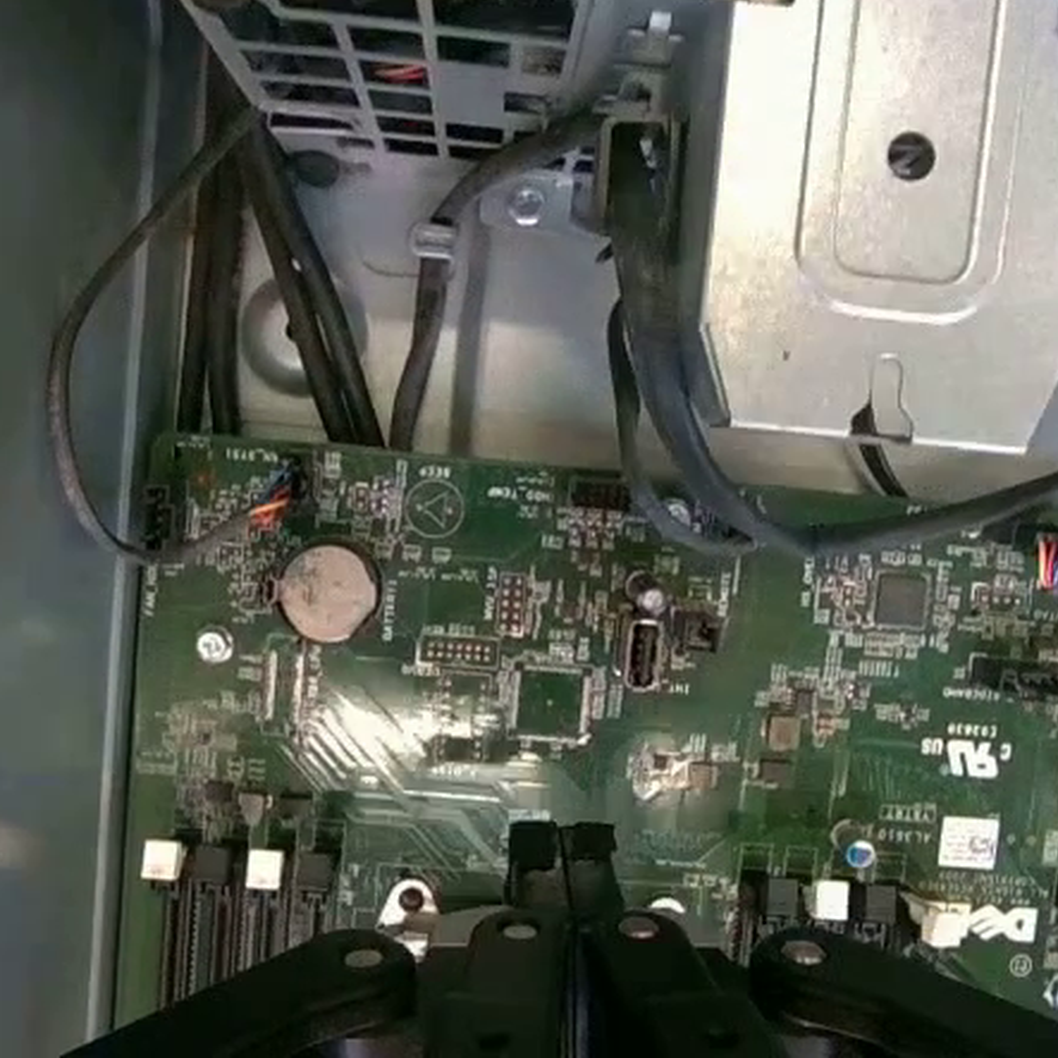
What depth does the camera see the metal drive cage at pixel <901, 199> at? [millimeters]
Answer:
That's 117 mm.
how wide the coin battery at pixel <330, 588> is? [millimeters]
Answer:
Roughly 22 mm.
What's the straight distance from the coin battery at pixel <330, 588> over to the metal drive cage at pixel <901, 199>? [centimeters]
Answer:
About 12.8 cm.
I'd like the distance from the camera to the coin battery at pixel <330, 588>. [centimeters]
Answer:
That's 19.5 cm.
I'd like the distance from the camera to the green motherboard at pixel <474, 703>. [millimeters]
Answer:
The camera is 203 mm from the green motherboard at pixel <474, 703>.
